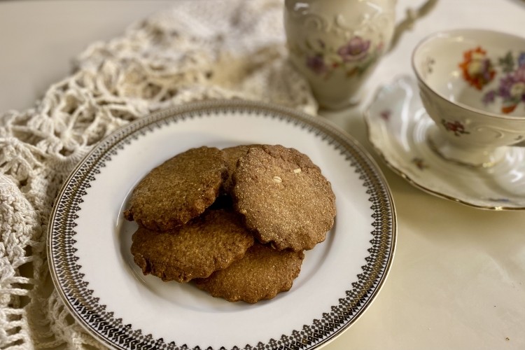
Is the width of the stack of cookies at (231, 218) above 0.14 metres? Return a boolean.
false

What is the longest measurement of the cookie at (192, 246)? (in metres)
0.062 metres

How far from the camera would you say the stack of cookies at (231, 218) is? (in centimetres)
33.7 centimetres

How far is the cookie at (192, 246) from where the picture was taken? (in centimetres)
32.7 centimetres

